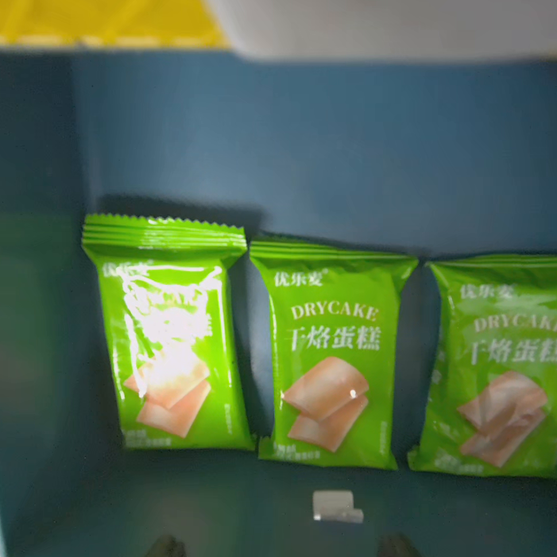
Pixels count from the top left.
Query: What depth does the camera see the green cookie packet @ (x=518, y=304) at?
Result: 6.8 inches or so.
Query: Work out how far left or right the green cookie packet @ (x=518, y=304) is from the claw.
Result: My estimate is 3.9 inches to the right.
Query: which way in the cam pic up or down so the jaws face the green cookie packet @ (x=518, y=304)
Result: I'd say up.
